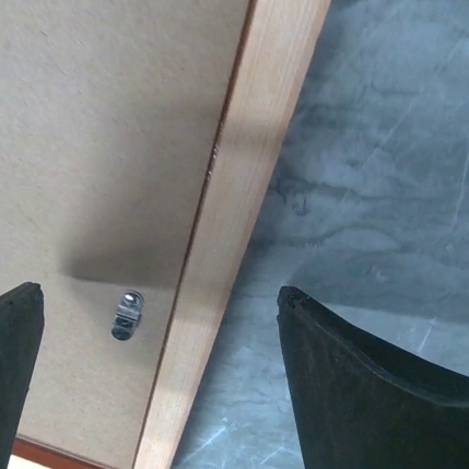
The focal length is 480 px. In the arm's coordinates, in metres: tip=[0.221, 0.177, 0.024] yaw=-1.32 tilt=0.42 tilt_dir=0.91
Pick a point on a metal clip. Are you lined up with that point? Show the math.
Metal clip: at (128, 317)
Where the gripper would land: (165, 279)
Gap right in the picture ≈ -0.012 m
Gap up in the picture ≈ -0.016 m
Picture right, in the arm's axes = (cos(yaw), sin(yaw)) = (cos(-1.32), sin(-1.32)) = (0.248, -0.969)
Picture up, in the arm's axes = (-sin(yaw), cos(yaw)) = (0.969, 0.248)
Move = gap right * picture right + gap up * picture up = -0.012 * (0.248, -0.969) + (-0.016) * (0.969, 0.248) = (-0.018, 0.008) m
Goal = tip + move = (0.221, 0.177) + (-0.018, 0.008) = (0.203, 0.185) m
Length of the move = sqrt((-0.018)^2 + 0.008^2) = 0.01970 m
Lined up (within 0.02 m)? 0.01970 < 0.02, so yes
